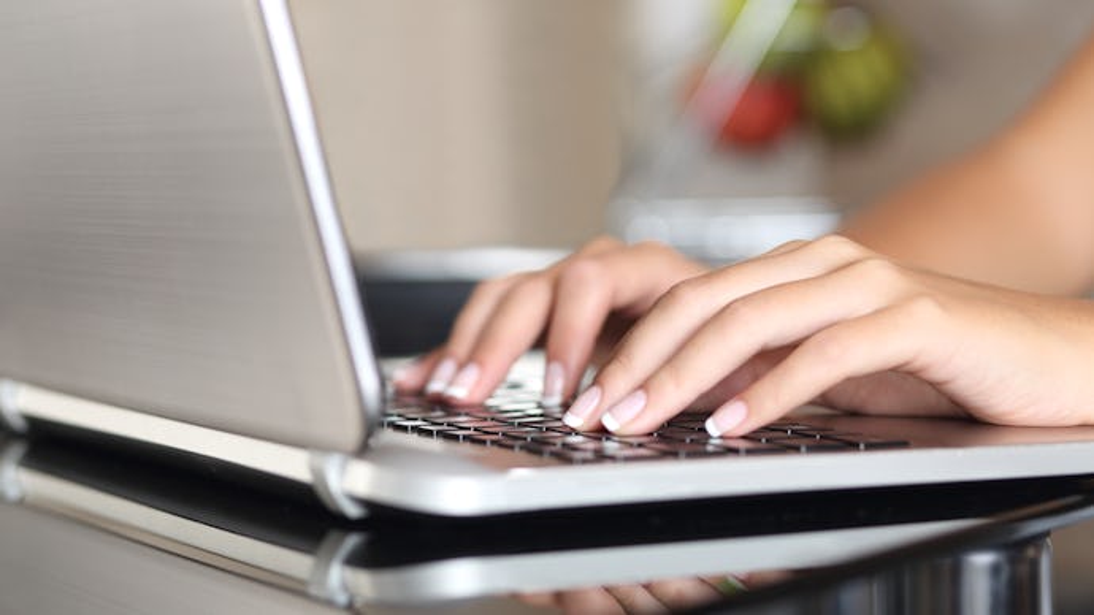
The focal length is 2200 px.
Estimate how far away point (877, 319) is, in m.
0.649
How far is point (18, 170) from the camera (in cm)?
65.7
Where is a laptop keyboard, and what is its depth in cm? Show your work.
Pixel: (603, 447)
Edge pixels: (384, 419), (907, 443)
Apparent span = sqrt((907 - 384)**2 + (443 - 419)**2) = 524 px
Real span ~ 15.0 cm
Distance = focal length * real span / apparent span = 2200 * 15.0 / 524 = 63.0 cm
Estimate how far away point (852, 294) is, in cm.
66.0
